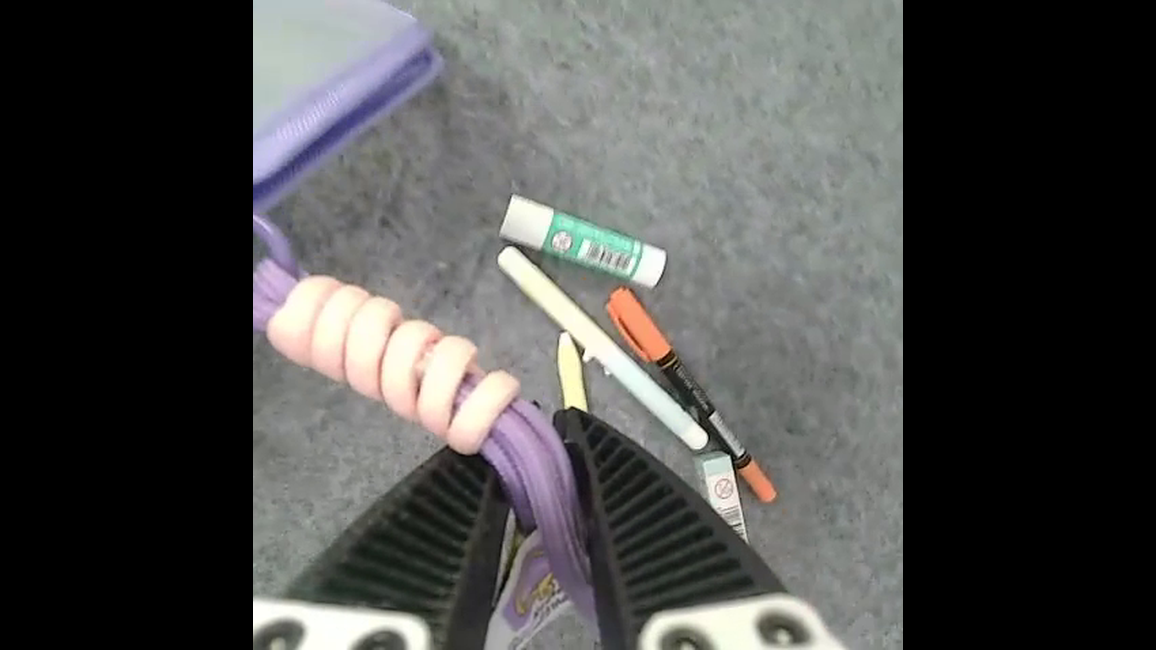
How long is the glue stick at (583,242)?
approximately 8.4 centimetres
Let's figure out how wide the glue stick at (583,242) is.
approximately 2.0 centimetres
